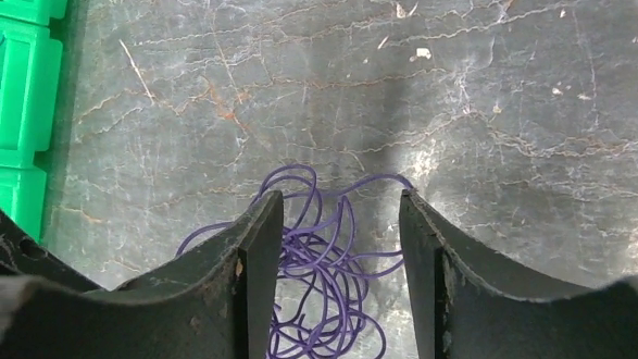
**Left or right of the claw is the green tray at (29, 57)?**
left

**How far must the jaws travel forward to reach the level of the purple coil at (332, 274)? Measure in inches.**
0.6

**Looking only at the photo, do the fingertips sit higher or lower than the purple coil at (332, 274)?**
higher

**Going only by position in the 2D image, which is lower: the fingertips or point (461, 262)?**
point (461, 262)

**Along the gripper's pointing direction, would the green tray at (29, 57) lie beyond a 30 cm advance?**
no

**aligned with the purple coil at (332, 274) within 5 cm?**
no

